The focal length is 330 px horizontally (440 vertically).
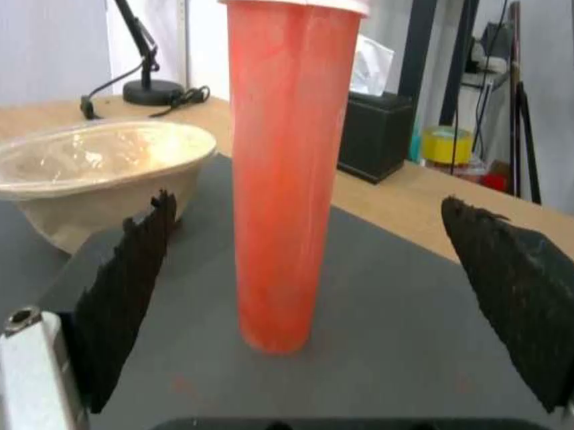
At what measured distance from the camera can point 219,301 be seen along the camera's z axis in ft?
0.99

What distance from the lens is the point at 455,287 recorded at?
347mm

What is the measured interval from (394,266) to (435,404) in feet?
0.46

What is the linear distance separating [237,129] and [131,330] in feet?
0.37

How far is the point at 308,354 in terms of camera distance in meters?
0.27

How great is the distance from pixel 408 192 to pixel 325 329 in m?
0.31

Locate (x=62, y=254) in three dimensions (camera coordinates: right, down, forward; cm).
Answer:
(-23.0, 3.0, 32.9)

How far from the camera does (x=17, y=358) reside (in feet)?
0.22

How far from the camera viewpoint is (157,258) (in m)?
0.12

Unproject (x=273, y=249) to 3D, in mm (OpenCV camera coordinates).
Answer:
(-9, 16, 204)

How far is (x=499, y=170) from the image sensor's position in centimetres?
234.4

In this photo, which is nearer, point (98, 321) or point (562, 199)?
point (98, 321)

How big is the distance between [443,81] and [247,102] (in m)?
1.16

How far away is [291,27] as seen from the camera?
158 millimetres

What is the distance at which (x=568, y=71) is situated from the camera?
204.1cm

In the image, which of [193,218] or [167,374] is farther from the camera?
[193,218]

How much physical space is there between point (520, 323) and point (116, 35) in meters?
1.31

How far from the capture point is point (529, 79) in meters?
2.17

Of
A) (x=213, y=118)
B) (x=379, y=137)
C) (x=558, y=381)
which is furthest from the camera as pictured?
(x=213, y=118)

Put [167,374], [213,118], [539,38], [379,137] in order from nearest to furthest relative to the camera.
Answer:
[167,374] → [379,137] → [213,118] → [539,38]

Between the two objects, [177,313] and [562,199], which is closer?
[177,313]

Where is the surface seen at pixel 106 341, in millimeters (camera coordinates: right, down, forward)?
(-47, 25, 85)

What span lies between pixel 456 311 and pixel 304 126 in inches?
9.39
